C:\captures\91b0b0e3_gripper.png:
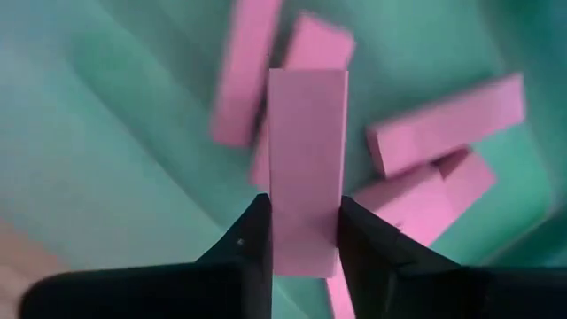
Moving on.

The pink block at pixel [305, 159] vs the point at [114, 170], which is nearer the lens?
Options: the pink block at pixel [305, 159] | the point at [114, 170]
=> the pink block at pixel [305, 159]
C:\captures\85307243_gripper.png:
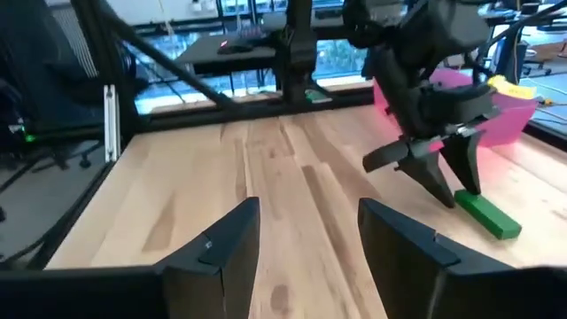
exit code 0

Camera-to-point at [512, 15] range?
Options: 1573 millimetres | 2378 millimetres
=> 2378 millimetres
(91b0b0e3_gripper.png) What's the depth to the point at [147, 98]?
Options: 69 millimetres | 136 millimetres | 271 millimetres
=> 136 millimetres
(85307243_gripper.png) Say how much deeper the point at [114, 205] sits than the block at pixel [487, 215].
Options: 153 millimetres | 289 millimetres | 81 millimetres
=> 81 millimetres
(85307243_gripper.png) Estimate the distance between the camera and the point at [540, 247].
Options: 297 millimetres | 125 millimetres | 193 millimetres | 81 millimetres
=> 297 millimetres
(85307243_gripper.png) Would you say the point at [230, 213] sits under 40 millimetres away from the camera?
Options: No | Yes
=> No
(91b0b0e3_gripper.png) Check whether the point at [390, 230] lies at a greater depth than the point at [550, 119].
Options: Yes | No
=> No
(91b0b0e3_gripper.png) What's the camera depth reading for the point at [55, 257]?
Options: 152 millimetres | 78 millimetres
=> 152 millimetres
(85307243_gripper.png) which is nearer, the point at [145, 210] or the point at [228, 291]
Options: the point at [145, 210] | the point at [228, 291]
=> the point at [228, 291]
